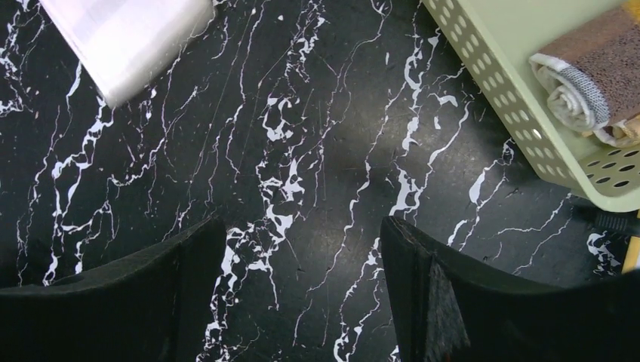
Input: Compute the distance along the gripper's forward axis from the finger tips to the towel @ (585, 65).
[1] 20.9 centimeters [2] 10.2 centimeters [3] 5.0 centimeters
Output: 2
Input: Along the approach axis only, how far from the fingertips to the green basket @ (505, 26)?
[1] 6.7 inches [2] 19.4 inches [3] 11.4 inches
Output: 1
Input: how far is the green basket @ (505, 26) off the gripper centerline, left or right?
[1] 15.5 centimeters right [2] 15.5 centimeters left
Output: 1
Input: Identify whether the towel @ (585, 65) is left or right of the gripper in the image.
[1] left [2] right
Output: 2
